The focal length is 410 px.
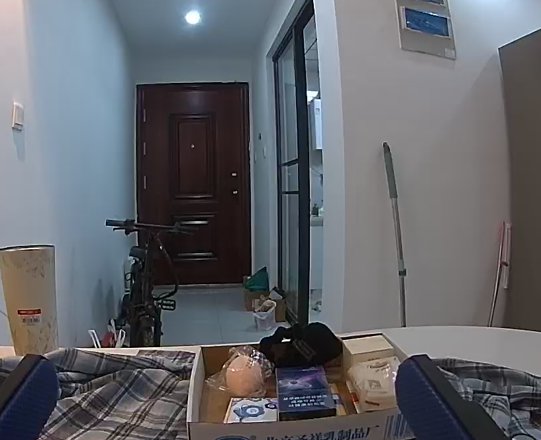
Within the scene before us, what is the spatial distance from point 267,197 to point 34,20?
8.887 ft

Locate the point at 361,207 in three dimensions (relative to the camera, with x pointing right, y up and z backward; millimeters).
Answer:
(385, 56, -1686)

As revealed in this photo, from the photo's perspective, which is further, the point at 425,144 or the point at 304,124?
the point at 304,124

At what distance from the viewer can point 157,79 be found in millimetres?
4068

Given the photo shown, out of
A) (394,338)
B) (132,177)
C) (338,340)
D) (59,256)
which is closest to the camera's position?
(338,340)

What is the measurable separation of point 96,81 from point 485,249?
96.75 inches

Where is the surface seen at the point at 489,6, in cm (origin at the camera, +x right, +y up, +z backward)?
(123.8, 117.4, -178.8)

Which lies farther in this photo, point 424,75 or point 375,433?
point 424,75

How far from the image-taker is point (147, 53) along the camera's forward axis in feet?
12.599

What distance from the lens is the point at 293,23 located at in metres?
2.580

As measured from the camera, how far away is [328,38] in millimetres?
1764

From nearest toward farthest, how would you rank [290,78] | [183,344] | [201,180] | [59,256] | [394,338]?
[394,338] < [59,256] < [183,344] < [290,78] < [201,180]

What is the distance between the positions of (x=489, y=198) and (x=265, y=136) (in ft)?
7.528

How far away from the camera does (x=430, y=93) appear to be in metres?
1.733

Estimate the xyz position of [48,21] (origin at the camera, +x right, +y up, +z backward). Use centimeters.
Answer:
(-93.2, 87.9, -141.9)

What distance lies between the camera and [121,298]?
3.109m

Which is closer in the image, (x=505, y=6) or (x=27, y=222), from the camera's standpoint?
(x=27, y=222)

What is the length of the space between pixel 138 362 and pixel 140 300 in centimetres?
206.8

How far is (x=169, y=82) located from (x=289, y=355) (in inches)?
163.24

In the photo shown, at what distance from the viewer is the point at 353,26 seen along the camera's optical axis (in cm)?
165.9

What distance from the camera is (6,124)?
3.714ft

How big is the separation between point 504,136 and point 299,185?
138.8 centimetres

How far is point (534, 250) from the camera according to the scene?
5.448ft
